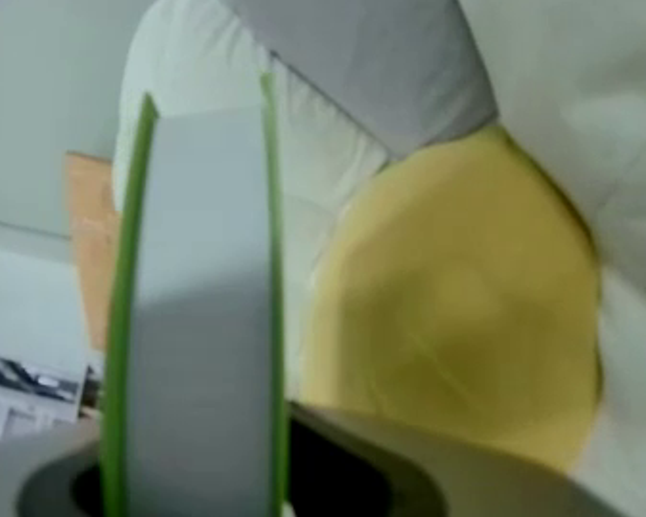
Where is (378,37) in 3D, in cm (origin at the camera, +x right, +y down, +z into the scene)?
(5.3, -16.9, 20.2)

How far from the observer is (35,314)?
60.65 inches

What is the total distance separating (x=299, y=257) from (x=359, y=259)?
9.2 centimetres

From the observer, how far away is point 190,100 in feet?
0.922

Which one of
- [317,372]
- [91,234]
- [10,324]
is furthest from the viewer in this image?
[10,324]

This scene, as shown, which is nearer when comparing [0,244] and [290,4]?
[290,4]

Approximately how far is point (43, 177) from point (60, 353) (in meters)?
2.060

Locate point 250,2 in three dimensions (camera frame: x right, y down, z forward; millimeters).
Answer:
(-50, -240, 215)

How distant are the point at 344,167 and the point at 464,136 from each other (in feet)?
0.425

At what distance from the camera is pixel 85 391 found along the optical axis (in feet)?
5.903

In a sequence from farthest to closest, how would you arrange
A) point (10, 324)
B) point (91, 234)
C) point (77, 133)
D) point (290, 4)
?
1. point (10, 324)
2. point (91, 234)
3. point (77, 133)
4. point (290, 4)

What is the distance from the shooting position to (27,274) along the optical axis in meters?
1.245

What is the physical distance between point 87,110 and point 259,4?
128.7 centimetres

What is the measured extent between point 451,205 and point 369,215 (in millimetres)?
105

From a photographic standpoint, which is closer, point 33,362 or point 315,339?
point 315,339

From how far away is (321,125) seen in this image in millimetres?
297

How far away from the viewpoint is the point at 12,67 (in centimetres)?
63.9

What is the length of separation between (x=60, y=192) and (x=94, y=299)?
74.5 centimetres

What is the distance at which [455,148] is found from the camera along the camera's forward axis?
9.86 inches

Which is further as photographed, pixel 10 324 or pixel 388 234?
pixel 10 324

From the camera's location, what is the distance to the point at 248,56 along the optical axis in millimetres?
252

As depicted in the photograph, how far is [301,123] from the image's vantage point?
0.961 ft

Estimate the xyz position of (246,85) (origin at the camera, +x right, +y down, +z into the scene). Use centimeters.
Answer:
(-6.9, -18.0, 26.7)
